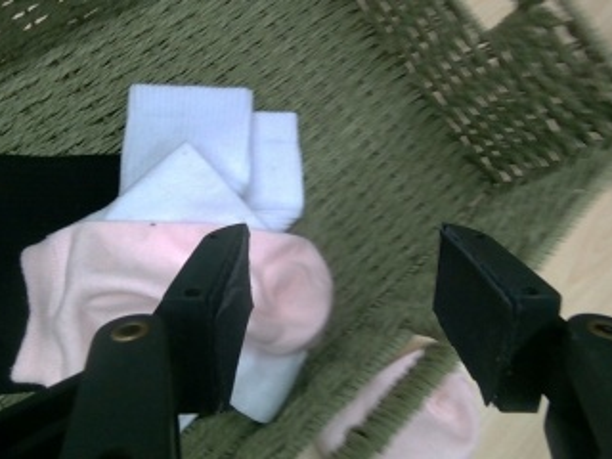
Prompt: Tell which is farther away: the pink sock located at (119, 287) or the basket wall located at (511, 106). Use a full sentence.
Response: Comparing how far the pink sock located at (119, 287) and the basket wall located at (511, 106) are from the camera, the farther is the basket wall.

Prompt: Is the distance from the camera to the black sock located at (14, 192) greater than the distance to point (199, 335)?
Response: yes

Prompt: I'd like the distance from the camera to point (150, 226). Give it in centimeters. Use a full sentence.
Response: In this image, the depth of point (150, 226) is roughly 20.4 cm.

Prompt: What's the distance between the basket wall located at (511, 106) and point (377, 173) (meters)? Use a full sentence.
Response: The basket wall located at (511, 106) and point (377, 173) are 0.089 m apart.

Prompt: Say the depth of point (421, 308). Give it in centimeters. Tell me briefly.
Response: Point (421, 308) has a depth from the camera of 20.2 cm.

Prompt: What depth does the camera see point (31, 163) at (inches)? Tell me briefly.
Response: Along the camera's viewing axis, point (31, 163) is 8.6 in out.

